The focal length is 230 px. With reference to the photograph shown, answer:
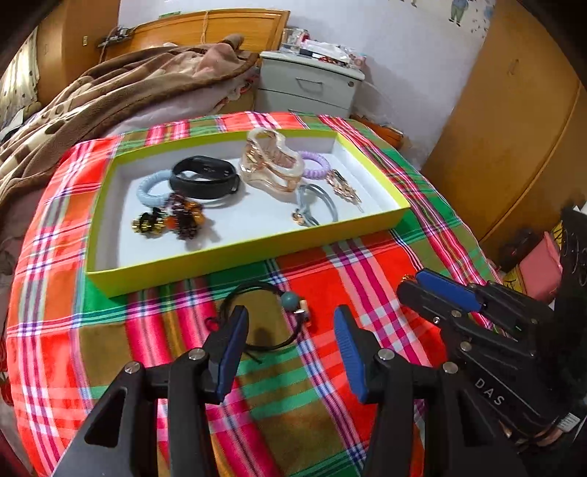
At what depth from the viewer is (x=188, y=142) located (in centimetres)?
20.6

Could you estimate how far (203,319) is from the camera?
0.134 meters

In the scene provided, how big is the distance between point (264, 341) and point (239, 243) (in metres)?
0.064

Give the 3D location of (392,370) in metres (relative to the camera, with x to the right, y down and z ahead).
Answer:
(0.036, 0.043, 0.067)

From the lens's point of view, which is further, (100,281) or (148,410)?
(100,281)

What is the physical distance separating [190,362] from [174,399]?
19 mm

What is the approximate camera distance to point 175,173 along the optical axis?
17.9cm

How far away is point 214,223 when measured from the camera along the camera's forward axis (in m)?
0.180

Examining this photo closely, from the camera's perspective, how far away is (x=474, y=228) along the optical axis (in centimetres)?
70.2

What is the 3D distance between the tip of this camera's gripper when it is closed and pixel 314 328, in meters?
0.029

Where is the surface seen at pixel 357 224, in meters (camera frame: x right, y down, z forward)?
(0.055, -0.023, 0.181)

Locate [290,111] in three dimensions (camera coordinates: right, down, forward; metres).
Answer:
(0.000, -0.570, 0.788)

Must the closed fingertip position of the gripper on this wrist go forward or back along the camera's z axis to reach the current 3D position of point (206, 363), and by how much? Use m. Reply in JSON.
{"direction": "back", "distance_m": 0.057}

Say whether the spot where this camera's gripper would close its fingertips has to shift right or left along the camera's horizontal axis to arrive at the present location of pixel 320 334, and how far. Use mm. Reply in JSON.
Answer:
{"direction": "right", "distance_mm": 21}

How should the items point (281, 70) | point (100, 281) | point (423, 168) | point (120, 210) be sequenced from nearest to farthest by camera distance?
point (100, 281)
point (120, 210)
point (281, 70)
point (423, 168)

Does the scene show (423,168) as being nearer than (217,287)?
No

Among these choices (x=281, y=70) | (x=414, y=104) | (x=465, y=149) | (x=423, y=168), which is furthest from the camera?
(x=423, y=168)

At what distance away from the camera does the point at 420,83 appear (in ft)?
2.791

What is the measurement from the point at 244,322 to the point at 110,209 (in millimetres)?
168

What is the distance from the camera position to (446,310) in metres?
0.111

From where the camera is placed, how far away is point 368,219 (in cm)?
18.2

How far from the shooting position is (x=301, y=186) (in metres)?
0.208

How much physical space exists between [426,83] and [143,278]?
4.891ft

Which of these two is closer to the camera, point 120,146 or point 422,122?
point 120,146

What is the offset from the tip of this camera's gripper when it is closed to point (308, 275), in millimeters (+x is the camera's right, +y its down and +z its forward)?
(14, -17, 39)

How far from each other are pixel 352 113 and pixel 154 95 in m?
0.928

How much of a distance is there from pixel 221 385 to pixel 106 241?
15.7cm
